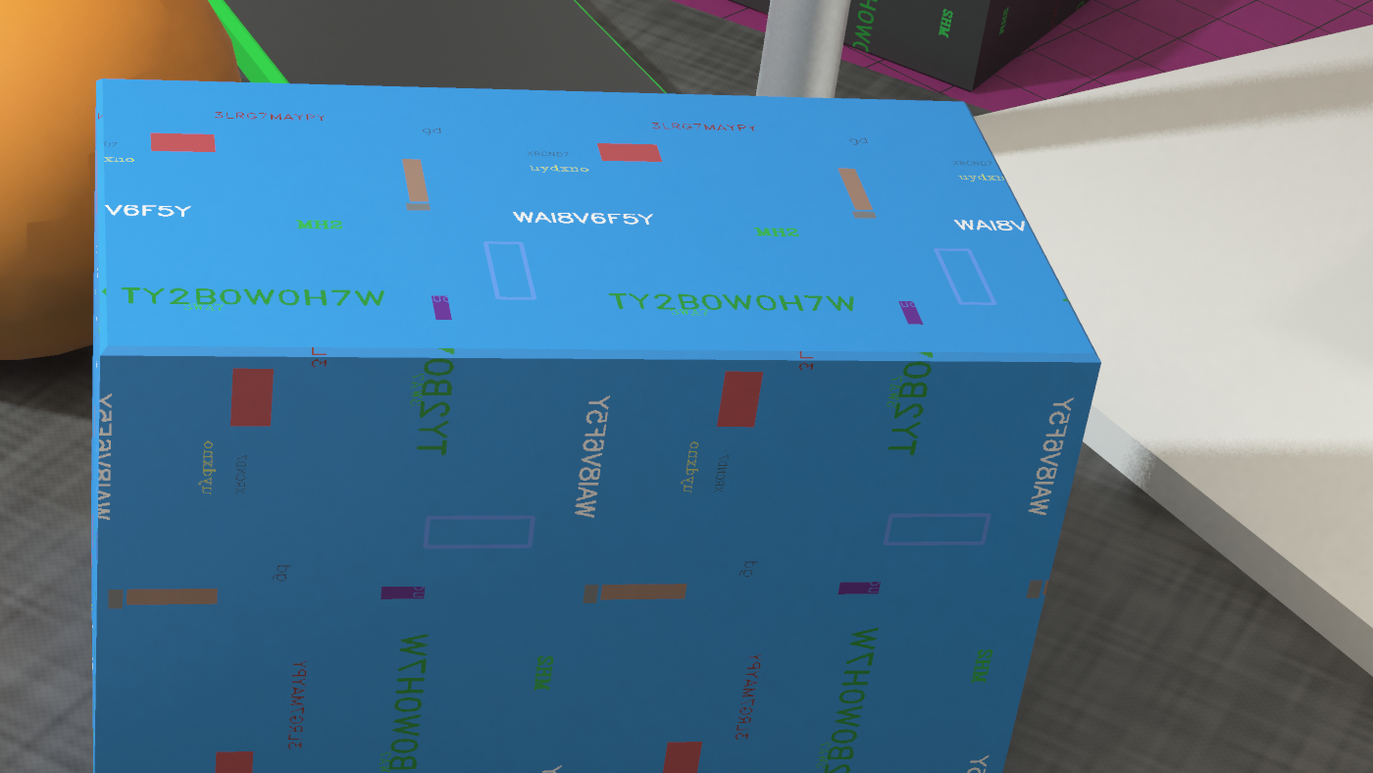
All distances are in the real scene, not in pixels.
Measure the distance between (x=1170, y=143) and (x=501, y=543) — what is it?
0.765 feet

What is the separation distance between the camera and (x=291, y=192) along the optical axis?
360 mm

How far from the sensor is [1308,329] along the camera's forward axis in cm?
49.3

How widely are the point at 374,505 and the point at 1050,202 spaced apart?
20.8cm

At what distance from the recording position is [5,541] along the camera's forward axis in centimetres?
41.2

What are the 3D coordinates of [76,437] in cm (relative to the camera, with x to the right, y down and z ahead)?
(-9.2, 0.8, 43.6)

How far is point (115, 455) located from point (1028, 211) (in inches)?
8.85

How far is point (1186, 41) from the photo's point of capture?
0.601m

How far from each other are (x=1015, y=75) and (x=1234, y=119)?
47mm

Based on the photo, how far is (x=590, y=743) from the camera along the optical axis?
0.372 m

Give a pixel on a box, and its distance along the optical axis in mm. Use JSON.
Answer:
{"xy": [566, 433], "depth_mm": 344}

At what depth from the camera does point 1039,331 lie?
0.354m

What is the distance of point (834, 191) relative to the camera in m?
0.377

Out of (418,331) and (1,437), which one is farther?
(1,437)

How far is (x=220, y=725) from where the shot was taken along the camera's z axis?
0.360m

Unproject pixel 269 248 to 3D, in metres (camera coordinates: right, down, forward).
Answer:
(-0.050, -0.017, 0.348)

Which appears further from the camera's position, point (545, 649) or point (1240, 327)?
point (1240, 327)

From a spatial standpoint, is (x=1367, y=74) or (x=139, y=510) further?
(x=1367, y=74)
